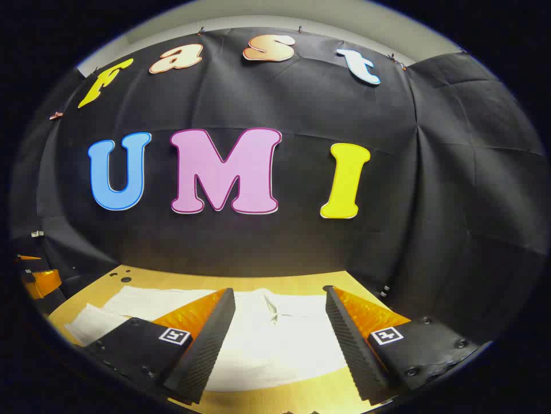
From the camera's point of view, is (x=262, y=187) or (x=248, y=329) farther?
(x=262, y=187)

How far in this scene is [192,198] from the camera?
1.899 ft

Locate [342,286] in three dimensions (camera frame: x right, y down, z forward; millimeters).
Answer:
(268, 360, 636)

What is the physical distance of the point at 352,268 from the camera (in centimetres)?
77.2

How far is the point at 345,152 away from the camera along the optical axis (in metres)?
0.618

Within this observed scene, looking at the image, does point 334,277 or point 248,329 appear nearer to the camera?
point 248,329

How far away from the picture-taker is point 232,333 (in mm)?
349

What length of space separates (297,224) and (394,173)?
0.508 meters

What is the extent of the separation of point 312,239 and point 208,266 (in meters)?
0.424

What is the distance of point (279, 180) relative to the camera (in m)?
0.615

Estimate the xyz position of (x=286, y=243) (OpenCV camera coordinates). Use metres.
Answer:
(0.042, 0.156, 0.677)

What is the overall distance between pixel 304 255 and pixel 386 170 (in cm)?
54.1

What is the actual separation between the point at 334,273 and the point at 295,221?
0.350 meters

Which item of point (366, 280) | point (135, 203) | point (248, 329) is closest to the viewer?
point (248, 329)

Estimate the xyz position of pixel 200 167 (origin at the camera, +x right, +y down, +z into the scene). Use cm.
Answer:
(-24.8, -14.7, 55.6)

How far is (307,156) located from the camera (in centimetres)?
60.9

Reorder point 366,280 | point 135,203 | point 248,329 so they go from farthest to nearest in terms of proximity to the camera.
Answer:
point 366,280, point 135,203, point 248,329

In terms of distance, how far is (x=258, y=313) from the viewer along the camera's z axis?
443 mm

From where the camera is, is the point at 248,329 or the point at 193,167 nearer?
the point at 248,329

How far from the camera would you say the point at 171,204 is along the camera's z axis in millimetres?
565

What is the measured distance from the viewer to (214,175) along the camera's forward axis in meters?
0.570

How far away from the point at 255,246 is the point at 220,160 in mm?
364

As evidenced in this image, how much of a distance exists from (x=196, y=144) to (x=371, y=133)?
2.189 ft
